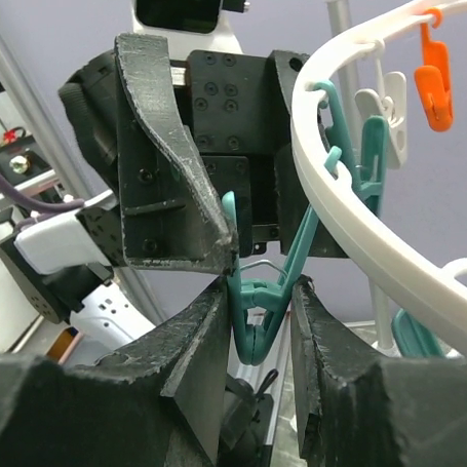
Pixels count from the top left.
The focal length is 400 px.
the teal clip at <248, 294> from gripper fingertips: 2 centimetres
